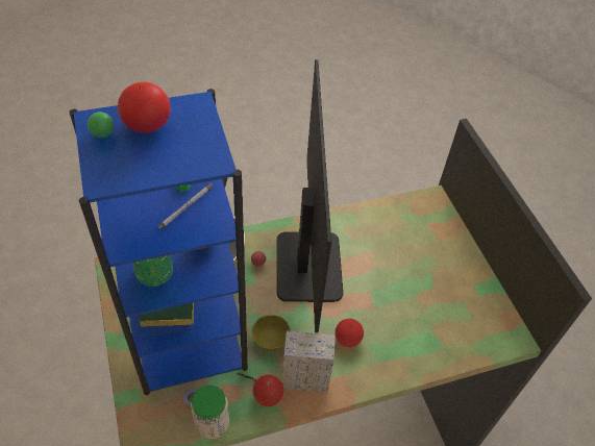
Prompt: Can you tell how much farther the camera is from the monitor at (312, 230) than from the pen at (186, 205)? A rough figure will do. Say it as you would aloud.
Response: Thirty-nine centimetres.

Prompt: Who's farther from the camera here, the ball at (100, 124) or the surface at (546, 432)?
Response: The surface at (546, 432).

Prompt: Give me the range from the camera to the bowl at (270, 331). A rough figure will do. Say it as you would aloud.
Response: One hundred fifty-three centimetres.

